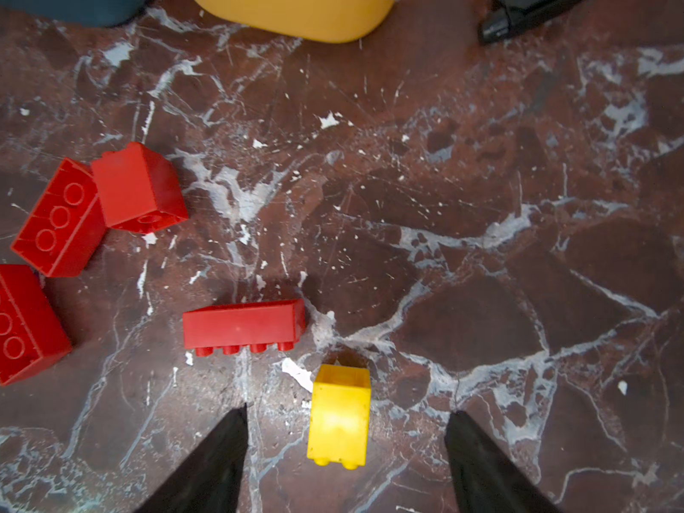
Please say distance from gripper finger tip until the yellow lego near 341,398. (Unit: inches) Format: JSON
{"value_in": 2.5}

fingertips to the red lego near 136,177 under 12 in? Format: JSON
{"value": true}

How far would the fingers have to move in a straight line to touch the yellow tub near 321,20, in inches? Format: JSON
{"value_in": 7.5}

